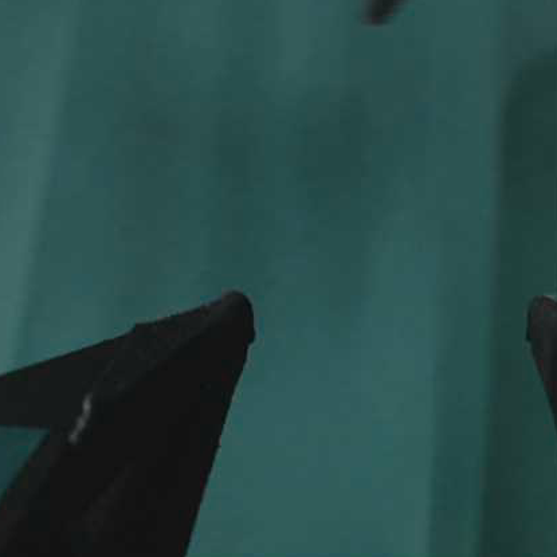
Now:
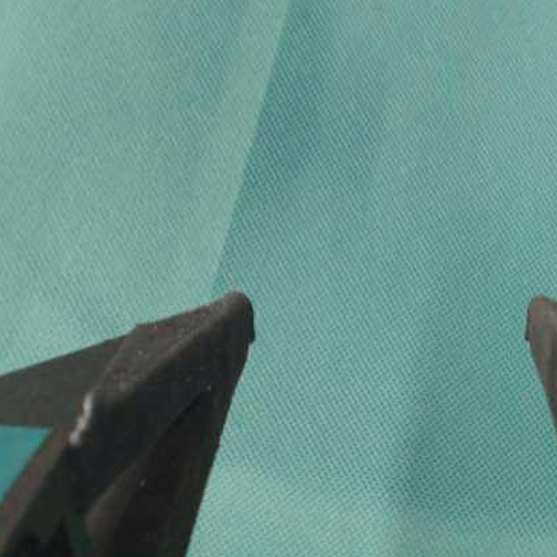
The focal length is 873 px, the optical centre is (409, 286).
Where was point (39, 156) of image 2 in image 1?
out of view
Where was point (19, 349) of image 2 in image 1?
out of view
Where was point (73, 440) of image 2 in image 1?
on the gripper
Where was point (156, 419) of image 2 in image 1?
on the gripper
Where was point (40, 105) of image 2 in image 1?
out of view
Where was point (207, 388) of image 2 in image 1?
on the gripper
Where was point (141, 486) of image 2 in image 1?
on the gripper
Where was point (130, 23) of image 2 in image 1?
out of view
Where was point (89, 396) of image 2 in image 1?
on the gripper
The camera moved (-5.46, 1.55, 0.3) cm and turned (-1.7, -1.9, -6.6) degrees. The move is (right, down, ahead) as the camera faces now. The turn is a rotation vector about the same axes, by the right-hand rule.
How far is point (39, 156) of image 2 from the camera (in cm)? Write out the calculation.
Match in image 1: out of view, so can't triangulate
Depth by eye ≈ 23.6 cm
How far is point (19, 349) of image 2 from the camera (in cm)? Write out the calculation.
Match in image 1: out of view, so can't triangulate
Depth by eye ≈ 22.4 cm
